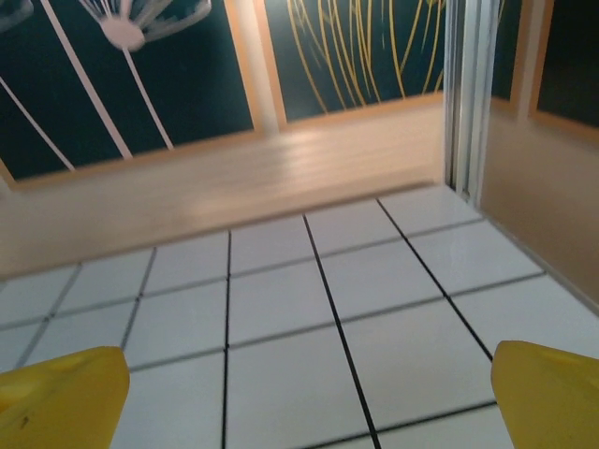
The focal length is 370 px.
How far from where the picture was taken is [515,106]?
41.3cm

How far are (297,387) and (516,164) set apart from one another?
1.161 ft

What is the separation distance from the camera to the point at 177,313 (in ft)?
1.211

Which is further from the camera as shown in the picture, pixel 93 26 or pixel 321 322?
pixel 93 26

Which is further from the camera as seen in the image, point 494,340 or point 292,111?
point 292,111

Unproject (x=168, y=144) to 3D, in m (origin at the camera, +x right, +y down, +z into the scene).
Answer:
(-0.165, -0.106, 0.463)

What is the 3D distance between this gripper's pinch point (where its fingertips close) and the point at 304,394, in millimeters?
199

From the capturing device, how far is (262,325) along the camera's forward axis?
1.102 ft

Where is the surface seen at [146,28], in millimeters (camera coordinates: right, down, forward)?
(-167, -219, 401)

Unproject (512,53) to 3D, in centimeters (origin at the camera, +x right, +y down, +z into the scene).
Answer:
(23.4, -19.2, 40.2)

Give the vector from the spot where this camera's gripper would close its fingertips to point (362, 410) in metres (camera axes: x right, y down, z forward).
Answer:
(0.042, 0.091, 0.161)

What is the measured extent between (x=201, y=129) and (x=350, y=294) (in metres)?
0.274

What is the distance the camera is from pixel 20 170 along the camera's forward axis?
1.481ft

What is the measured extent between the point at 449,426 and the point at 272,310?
0.576 ft

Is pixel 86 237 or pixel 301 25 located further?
pixel 86 237

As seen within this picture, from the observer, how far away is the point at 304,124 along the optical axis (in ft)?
1.562

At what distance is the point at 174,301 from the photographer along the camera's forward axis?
387mm

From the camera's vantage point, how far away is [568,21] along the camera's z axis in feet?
1.079

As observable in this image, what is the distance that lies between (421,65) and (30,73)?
0.456 meters

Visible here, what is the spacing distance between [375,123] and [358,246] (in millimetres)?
179

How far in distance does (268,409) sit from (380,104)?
38.2cm

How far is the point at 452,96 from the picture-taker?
47.6 centimetres

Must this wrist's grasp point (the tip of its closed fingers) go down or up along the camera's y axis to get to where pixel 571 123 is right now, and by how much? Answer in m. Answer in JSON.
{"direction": "up", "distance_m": 0.134}

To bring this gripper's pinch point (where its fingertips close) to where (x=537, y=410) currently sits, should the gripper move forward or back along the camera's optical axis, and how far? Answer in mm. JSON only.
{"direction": "back", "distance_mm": 17}

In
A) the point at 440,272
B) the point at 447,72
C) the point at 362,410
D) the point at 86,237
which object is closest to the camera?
the point at 362,410

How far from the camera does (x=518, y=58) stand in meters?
0.394

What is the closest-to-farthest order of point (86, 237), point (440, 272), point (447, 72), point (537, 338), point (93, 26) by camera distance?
point (537, 338), point (440, 272), point (93, 26), point (447, 72), point (86, 237)
